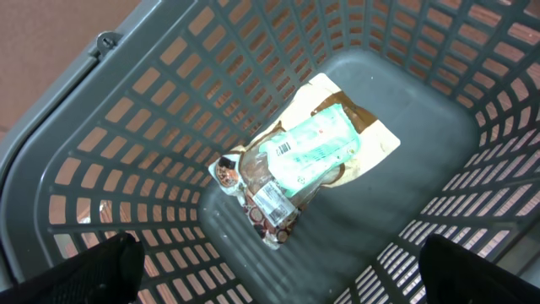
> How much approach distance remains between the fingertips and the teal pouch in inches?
9.8 inches
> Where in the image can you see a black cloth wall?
I can't tell, because I don't see any black cloth wall.
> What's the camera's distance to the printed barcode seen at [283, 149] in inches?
13.7 inches
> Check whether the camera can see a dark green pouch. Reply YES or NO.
NO
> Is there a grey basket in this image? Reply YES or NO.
YES
